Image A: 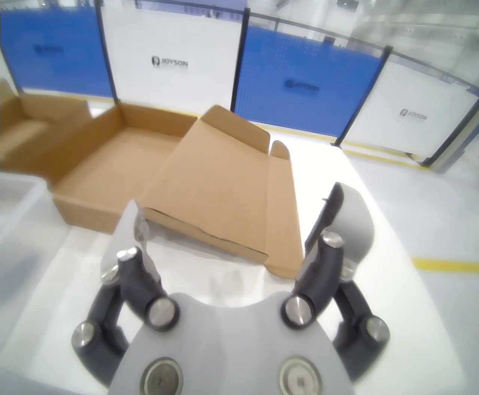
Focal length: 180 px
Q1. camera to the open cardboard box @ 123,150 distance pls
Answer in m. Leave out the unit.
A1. 0.43

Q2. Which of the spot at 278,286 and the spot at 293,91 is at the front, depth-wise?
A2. spot at 278,286

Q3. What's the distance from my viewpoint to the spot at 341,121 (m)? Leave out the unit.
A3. 2.28

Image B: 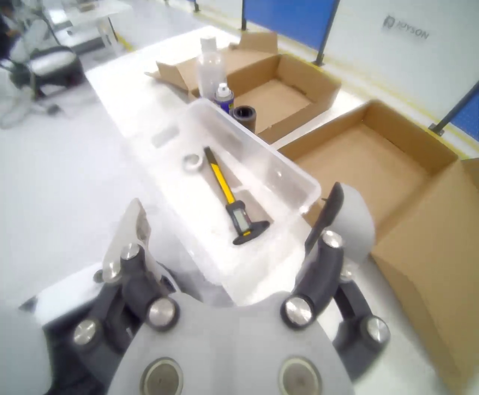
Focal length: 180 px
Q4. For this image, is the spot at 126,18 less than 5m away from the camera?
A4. Yes.

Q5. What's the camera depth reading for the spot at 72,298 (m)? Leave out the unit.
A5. 0.60

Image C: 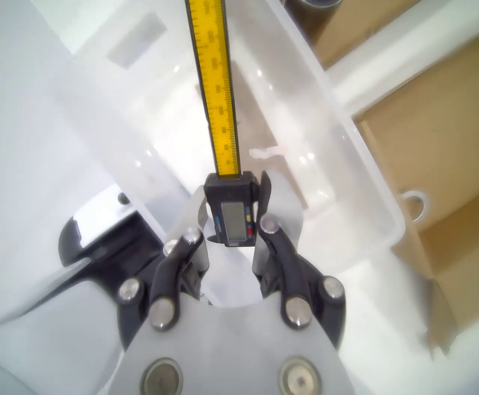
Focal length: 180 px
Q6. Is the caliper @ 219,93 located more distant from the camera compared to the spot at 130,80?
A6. No.

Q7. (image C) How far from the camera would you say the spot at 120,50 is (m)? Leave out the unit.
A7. 0.23

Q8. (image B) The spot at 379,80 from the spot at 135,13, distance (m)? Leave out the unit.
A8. 4.46

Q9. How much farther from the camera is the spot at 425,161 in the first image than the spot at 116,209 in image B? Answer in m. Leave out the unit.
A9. 1.37

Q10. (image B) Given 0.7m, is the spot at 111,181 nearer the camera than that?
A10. No.

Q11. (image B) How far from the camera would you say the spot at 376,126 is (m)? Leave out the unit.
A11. 0.43

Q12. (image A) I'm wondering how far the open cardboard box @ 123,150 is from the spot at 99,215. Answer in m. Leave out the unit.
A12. 0.24

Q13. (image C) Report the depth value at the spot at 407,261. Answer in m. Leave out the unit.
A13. 0.22

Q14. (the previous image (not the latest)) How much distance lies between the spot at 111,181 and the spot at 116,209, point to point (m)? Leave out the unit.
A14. 0.25

